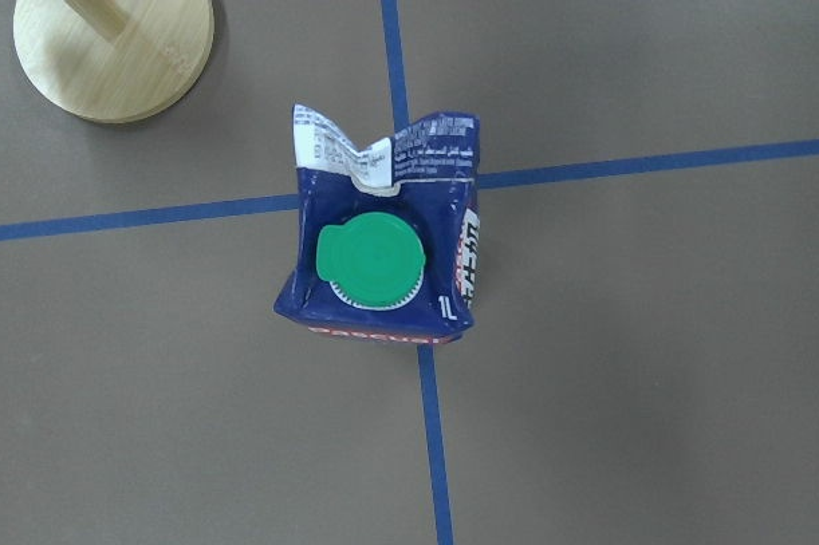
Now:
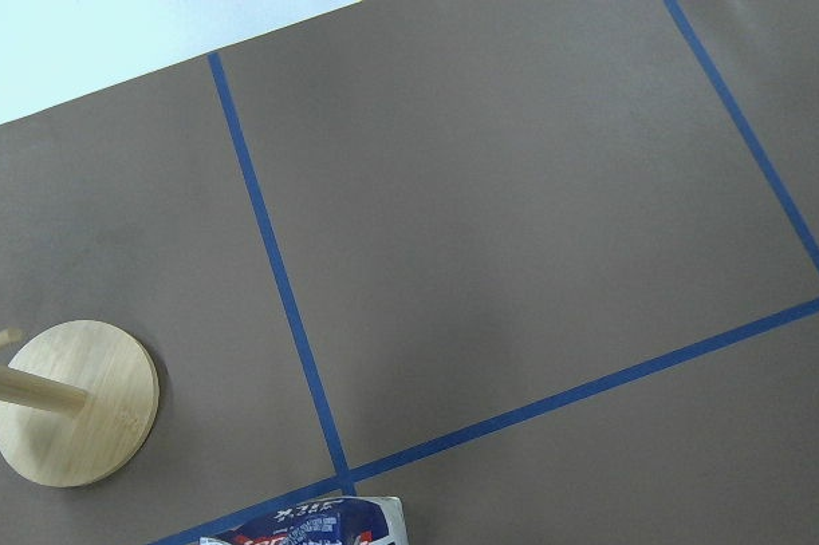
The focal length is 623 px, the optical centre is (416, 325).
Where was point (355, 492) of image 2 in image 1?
hidden
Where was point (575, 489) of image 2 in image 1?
[660, 261]
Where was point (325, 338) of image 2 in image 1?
[419, 22]
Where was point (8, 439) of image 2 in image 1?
[30, 48]
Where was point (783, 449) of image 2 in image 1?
out of view
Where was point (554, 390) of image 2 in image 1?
[669, 148]
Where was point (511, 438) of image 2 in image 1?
[605, 190]
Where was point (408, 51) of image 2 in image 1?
out of view
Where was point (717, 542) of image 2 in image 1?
[793, 351]
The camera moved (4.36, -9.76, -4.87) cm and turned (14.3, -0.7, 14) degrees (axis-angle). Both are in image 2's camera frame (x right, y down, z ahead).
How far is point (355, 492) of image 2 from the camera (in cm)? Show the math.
Same point in image 1: hidden, so can't triangulate
Depth by eye ≈ 45.9 cm
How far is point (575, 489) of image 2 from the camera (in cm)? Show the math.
Same point in image 1: (660, 261)
Lens distortion: small
With the camera's turn undone = (660, 261) rotated by (-14.3, 0.7, -14) degrees = (663, 357)
Parallax in y = 357 − 489 = -132 px
Pixels from centre = 357 − 325 = 32 px
Depth = (focal length × move down − pixels from centre × move ahead) ÷ parallax = (623 × (-9.76) − 32 × (-4.87)) ÷ (-132) = (-6080.48 − (-155.84)) ÷ (-132) = -5924.64 ÷ (-132) = 44.9 cm
